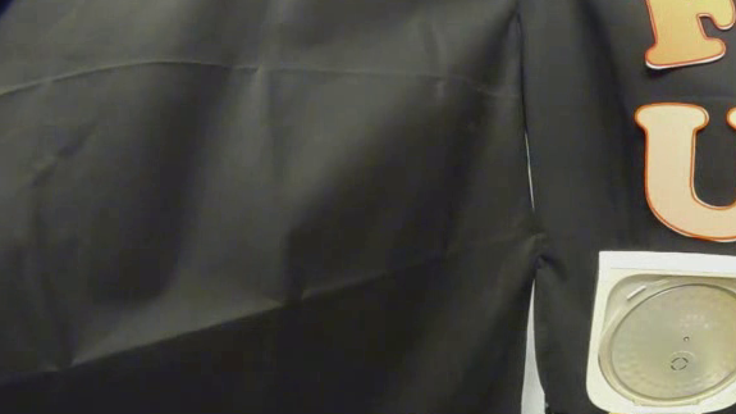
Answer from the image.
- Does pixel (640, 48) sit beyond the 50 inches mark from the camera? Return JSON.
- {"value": false}
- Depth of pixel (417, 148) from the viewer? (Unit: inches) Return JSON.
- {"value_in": 29.9}
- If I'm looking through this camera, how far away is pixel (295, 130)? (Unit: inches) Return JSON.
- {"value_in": 24.7}
